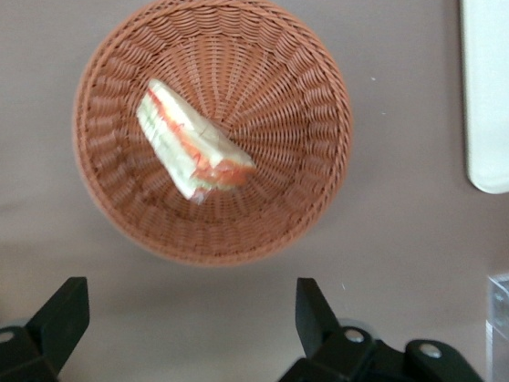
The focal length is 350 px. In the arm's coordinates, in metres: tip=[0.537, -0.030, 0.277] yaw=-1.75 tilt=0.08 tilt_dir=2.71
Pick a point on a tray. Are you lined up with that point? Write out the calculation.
Tray: at (489, 83)
Where the gripper would land: (209, 187)
Gap right in the picture ≈ 0.316 m
Gap up in the picture ≈ 0.086 m
Picture right, in the arm's axes = (cos(yaw), sin(yaw)) = (cos(-1.75), sin(-1.75)) = (-0.178, -0.984)
Picture up, in the arm's axes = (-sin(yaw), cos(yaw)) = (0.984, -0.178)
Move = gap right * picture right + gap up * picture up = 0.316 * (-0.178, -0.984) + 0.086 * (0.984, -0.178) = (0.028, -0.326) m
New position = tip + move = (0.537, -0.030) + (0.028, -0.326) = (0.565, -0.356) m
Length of the move = sqrt(0.028^2 + (-0.326)^2) = 0.327 m
Lined up (within 0.02 m)? 0.327 >= 0.02, so no
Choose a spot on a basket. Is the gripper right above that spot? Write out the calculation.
Basket: at (293, 83)
Where the gripper would land: (209, 187)
Gap right in the picture ≈ 0.091 m
Gap up in the picture ≈ 0.088 m
Picture right, in the arm's axes = (cos(yaw), sin(yaw)) = (cos(-1.75), sin(-1.75)) = (-0.178, -0.984)
Picture up, in the arm's axes = (-sin(yaw), cos(yaw)) = (0.984, -0.178)
Move = gap right * picture right + gap up * picture up = 0.091 * (-0.178, -0.984) + 0.088 * (0.984, -0.178) = (0.070, -0.105) m
New position = tip + move = (0.537, -0.030) + (0.070, -0.105) = (0.607, -0.135) m
Length of the move = sqrt(0.070^2 + (-0.105)^2) = 0.126 m
Lined up (within 0.02 m)? 0.126 >= 0.02, so no
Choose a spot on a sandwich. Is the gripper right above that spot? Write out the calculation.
Sandwich: at (192, 139)
Where the gripper would land: (209, 187)
Gap right in the picture ≈ -0.015 m
Gap up in the picture ≈ 0.040 m
Picture right, in the arm's axes = (cos(yaw), sin(yaw)) = (cos(-1.75), sin(-1.75)) = (-0.178, -0.984)
Picture up, in the arm's axes = (-sin(yaw), cos(yaw)) = (0.984, -0.178)
Move = gap right * picture right + gap up * picture up = -0.015 * (-0.178, -0.984) + 0.040 * (0.984, -0.178) = (0.042, 0.008) m
New position = tip + move = (0.537, -0.030) + (0.042, 0.008) = (0.579, -0.022) m
Length of the move = sqrt(0.042^2 + 0.008^2) = 0.043 m
Lined up (within 0.02 m)? 0.043 >= 0.02, so no
